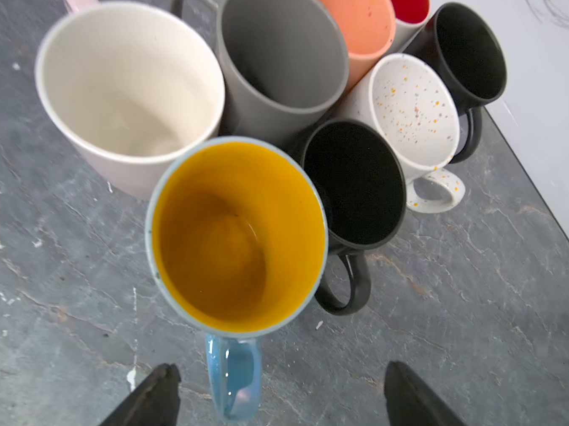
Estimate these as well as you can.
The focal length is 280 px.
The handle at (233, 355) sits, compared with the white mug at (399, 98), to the left in the photo.
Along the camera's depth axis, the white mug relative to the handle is farther.
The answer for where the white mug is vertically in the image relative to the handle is up.
